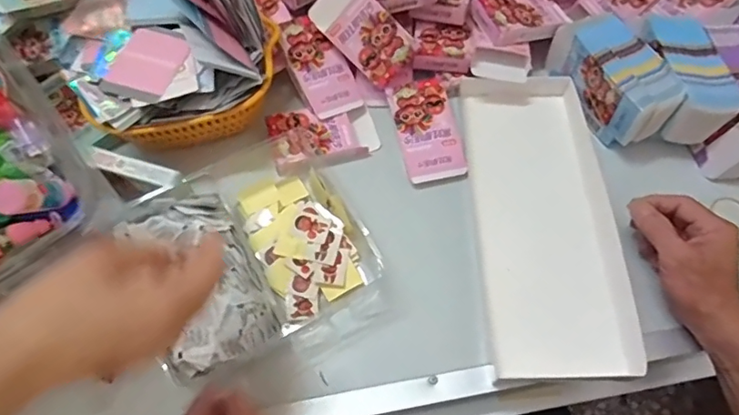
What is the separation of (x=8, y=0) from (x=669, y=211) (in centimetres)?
72.3

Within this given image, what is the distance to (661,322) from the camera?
20.16 inches

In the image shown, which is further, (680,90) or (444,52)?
(444,52)

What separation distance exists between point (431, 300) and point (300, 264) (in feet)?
0.443

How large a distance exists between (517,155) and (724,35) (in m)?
0.256

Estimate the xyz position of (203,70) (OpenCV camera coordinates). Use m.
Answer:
(-0.161, -0.133, 0.508)

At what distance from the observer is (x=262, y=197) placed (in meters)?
0.551

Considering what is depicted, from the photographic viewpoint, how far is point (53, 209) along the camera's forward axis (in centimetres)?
42.4

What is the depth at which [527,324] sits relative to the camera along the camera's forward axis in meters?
0.510

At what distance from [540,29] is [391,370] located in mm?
410

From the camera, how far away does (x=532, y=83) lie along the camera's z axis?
2.011 ft

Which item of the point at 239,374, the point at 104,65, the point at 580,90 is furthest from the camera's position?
the point at 580,90

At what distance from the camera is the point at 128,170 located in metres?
0.507

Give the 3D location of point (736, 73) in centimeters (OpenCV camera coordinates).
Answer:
(38.5, -14.1, 54.9)

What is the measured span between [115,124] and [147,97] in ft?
0.135

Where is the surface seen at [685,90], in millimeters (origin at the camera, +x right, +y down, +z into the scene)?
(317, -117, 525)

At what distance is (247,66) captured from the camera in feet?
1.693

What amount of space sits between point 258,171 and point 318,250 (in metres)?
0.120

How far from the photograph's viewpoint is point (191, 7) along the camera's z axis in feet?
1.675

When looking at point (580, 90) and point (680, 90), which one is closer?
point (680, 90)

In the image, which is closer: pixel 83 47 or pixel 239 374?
pixel 239 374

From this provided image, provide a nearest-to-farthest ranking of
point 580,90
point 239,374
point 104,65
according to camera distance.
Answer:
point 239,374, point 104,65, point 580,90

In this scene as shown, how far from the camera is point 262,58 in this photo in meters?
0.547
